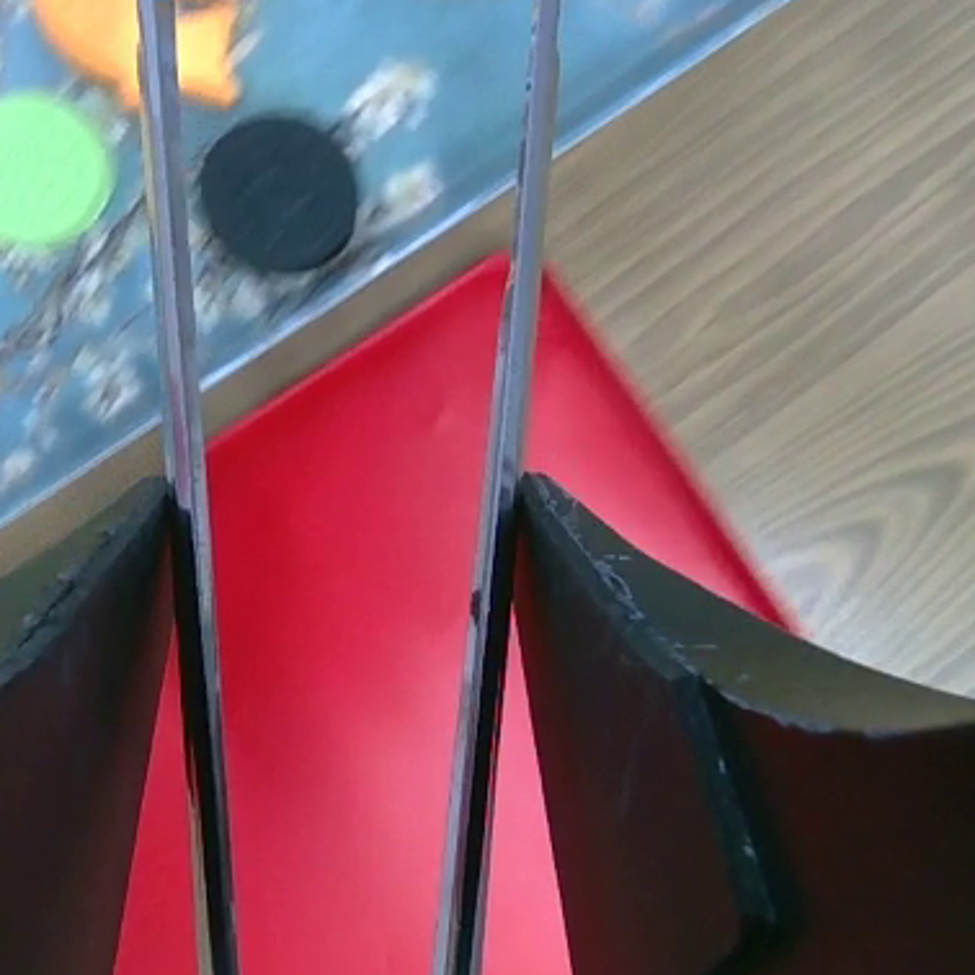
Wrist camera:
> Before grasping, the arm should get the black cookie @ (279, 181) into the image centre. Should the camera yaw right or left?
Options: right | left
left
> In the picture, is moving to the black cookie from the centre a move away from or towards the right edge?
Options: away from | towards
away from
